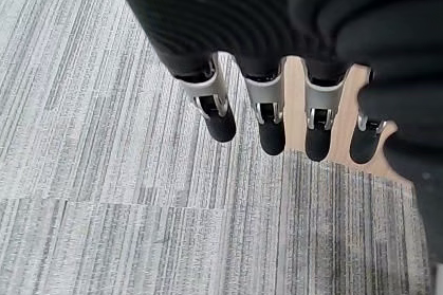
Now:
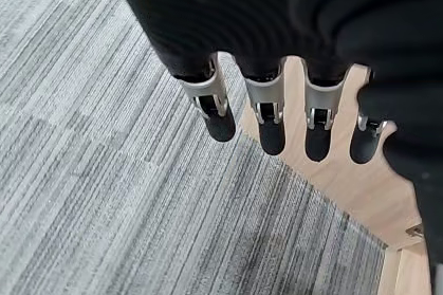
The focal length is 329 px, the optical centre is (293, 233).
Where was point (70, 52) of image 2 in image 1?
[119, 137]
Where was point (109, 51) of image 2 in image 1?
[149, 123]
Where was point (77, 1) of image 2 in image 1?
[110, 91]
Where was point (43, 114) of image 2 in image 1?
[117, 199]
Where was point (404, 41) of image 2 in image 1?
on the gripper
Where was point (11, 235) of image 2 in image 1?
out of view
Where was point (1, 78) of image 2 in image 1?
[74, 181]
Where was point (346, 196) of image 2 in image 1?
hidden
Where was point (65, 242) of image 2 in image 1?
out of view
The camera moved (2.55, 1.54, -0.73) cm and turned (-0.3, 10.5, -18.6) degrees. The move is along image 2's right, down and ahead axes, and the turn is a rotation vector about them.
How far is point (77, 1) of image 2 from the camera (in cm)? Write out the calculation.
Match in image 1: (110, 91)
Lens distortion: small
With the camera's turn undone = (110, 91) rotated by (0.3, -10.5, 18.6) degrees = (87, 5)
Shift in x = 87 - 77 = 10 px
Pixels from centre = 87 - 293 = -206 px
Depth = (focal length * move right - pixels from centre * move ahead) / shift = (329 * 2.55 - (-206) * (-0.73)) / 10 = (838.95 - 150.38) / 10 = 688.57 / 10 = 68.9 cm
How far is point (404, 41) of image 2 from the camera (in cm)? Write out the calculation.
Match in image 1: it moves with the camera, so can't triangulate
Depth by eye: about 5.4 cm
